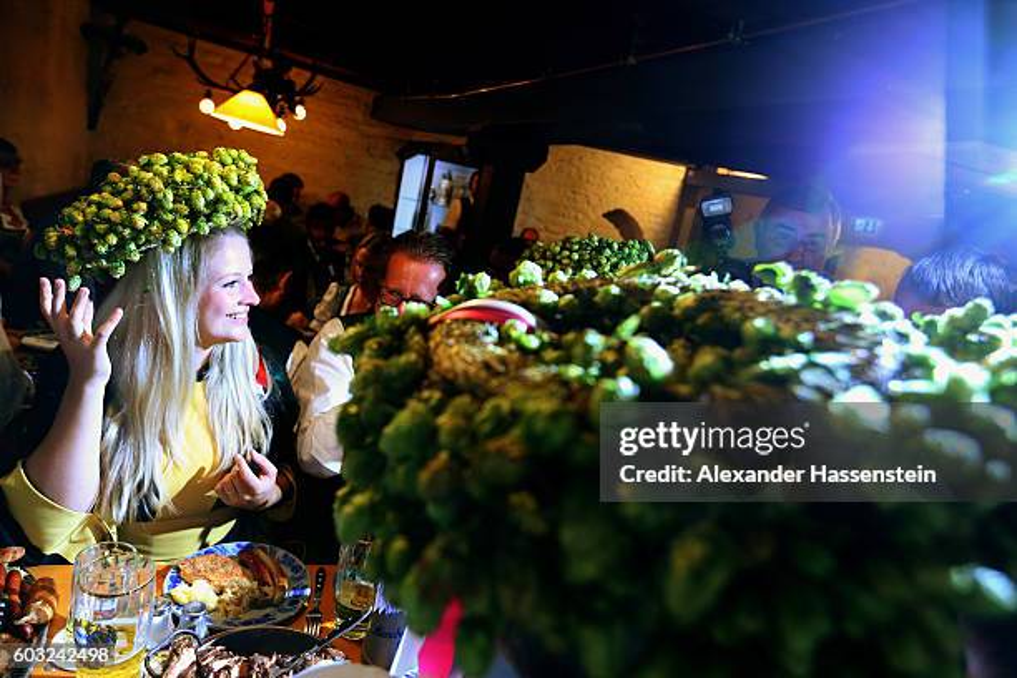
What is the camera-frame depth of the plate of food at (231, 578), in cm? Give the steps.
Edge pixels: (163, 593), (310, 578)
Actual size parallel to the image plane ~ 31.6 cm
Apparent size = sqrt((310 - 163)**2 + (593 - 578)**2) = 148 px
Focal length ~ 680 px
Distance = focal length * actual size / apparent size = 680 * 31.6 / 148 = 145.2 cm
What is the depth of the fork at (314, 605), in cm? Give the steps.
Edge pixels: (319, 566), (313, 635)
Actual size parallel to the image plane ~ 14.7 cm
Apparent size = sqrt((319 - 313)**2 + (635 - 566)**2) = 69 px
Distance = focal length * actual size / apparent size = 680 * 14.7 / 69 = 144.9 cm
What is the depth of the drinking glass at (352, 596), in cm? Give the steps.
Edge pixels: (358, 541), (358, 640)
Actual size parallel to the image plane ~ 19.8 cm
Apparent size = 640 - 541 = 99 px
Distance = focal length * actual size / apparent size = 680 * 19.8 / 99 = 136.0 cm
